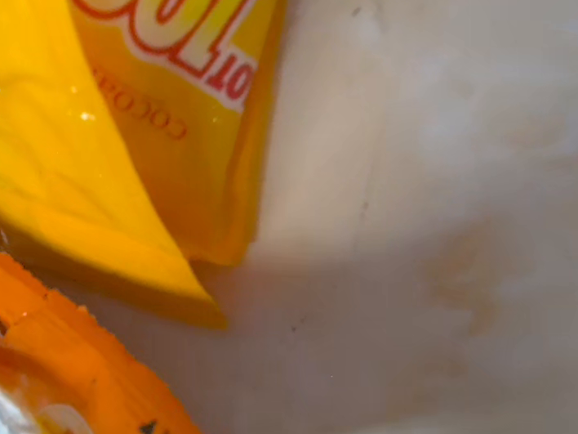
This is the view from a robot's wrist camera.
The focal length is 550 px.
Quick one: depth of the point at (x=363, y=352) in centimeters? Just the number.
10.3
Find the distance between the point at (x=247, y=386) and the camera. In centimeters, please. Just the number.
11.1
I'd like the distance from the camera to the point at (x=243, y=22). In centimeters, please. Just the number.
9.1
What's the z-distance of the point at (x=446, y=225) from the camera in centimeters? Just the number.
9.9
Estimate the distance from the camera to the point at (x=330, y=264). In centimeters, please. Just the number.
10.6
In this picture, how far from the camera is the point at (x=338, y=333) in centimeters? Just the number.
10.5
